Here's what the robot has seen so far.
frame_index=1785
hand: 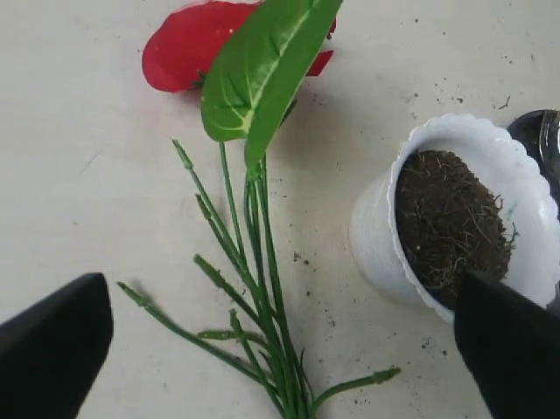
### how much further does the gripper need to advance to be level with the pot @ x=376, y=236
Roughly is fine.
Still 119 millimeters.

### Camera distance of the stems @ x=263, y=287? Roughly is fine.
About 261 millimeters.

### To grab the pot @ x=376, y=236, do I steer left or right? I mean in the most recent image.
Right.

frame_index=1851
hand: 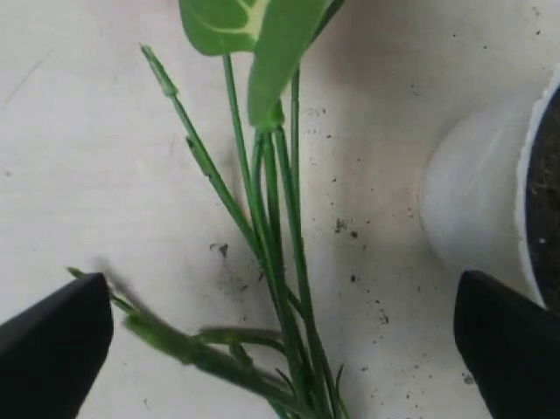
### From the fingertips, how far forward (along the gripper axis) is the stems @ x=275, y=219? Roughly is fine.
I'd say 61 millimeters.

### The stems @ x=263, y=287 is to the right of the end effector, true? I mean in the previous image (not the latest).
No.

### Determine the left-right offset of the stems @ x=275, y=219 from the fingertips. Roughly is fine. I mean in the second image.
Just about 3 millimeters to the left.

